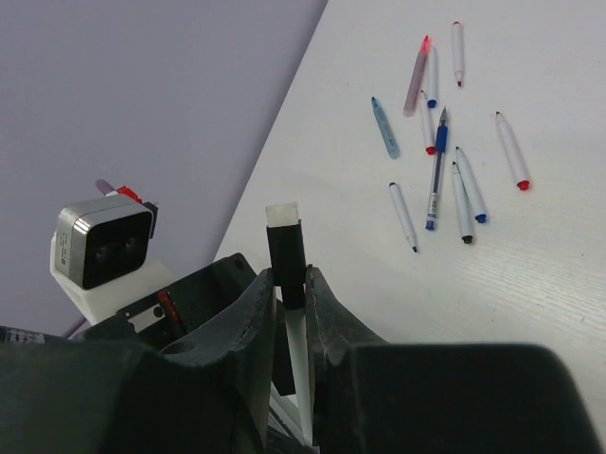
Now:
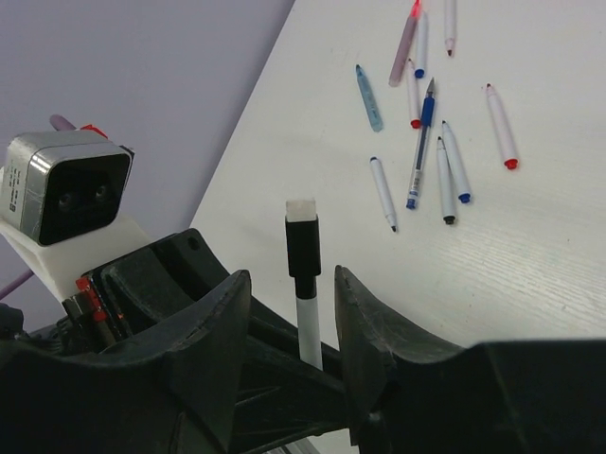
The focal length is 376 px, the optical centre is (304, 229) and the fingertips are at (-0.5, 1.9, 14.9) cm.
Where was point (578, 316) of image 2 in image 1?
[596, 327]
